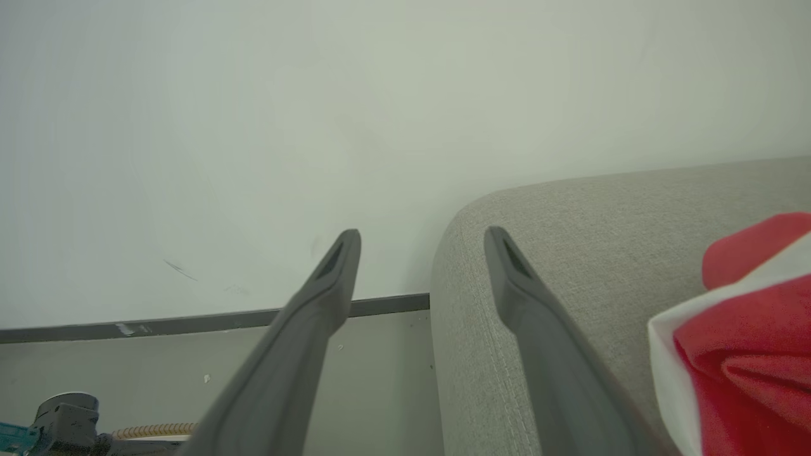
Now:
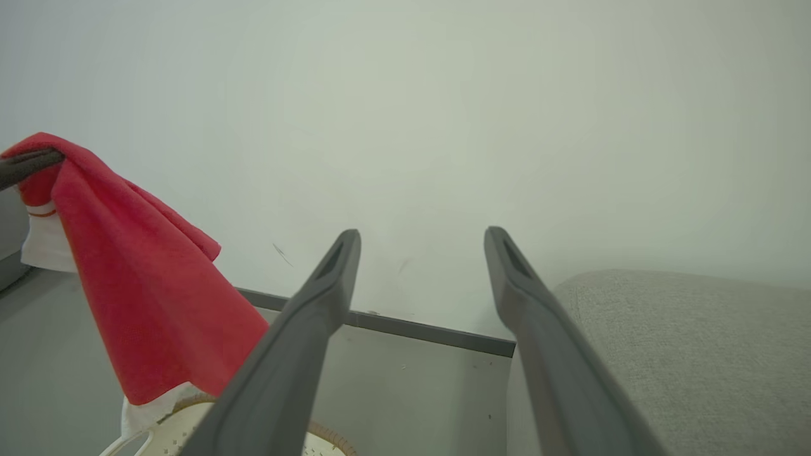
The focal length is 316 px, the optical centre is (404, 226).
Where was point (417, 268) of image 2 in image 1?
[326, 245]
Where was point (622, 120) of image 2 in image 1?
[468, 46]
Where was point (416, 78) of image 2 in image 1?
[257, 40]
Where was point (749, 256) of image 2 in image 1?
[612, 154]
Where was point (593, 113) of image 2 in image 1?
[440, 45]
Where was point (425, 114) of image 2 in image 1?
[279, 78]
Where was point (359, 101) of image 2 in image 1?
[204, 78]
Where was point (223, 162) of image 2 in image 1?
[75, 182]
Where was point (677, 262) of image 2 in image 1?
[554, 175]
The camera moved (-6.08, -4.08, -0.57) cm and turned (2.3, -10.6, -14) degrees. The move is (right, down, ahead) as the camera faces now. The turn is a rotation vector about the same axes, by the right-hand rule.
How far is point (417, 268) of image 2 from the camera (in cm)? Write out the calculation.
In image 1: (326, 245)
Lens distortion: small
With the camera's turn undone = (326, 245) rotated by (-2.3, 10.6, 14) degrees = (382, 245)
Shift in x = 382 - 417 = -35 px
Pixels from centre = 382 - 404 = -22 px
Depth = (focal length * move right - pixels from centre * move ahead) / shift = (316 * (-6.08) - (-22) * (-0.57)) / (-35) = (-1921.28 - 12.54) / (-35) = -1933.82 / (-35) = 55.3 cm
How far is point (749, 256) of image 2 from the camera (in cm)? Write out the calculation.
In image 1: (612, 154)
Lens distortion: too large to triangulate
Depth: about 38.5 cm
